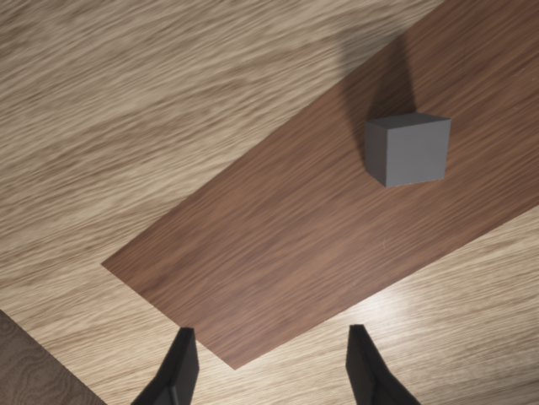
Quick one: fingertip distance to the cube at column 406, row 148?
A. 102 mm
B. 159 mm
B

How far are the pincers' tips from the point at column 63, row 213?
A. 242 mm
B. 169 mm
A

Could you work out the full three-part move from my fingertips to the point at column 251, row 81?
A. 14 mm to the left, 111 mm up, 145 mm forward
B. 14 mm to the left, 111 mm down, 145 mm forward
A

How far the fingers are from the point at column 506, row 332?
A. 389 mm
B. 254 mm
A

